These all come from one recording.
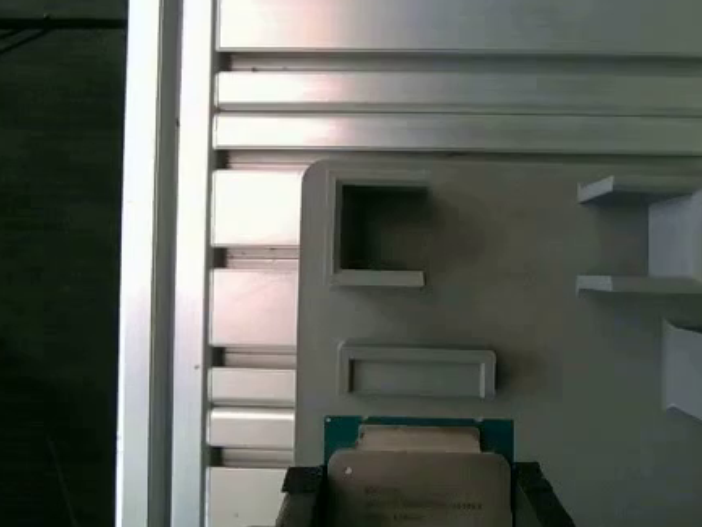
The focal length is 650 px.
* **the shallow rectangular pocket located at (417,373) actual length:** 2.2 inches
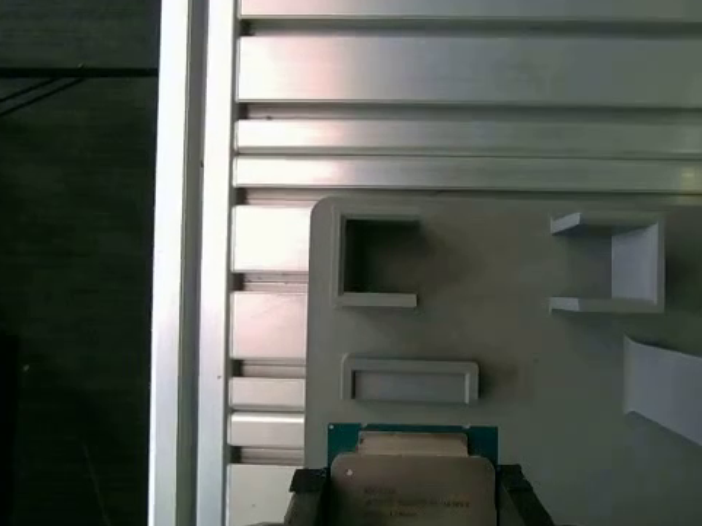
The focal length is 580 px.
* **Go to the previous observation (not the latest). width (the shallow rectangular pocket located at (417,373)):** 0.8 inches
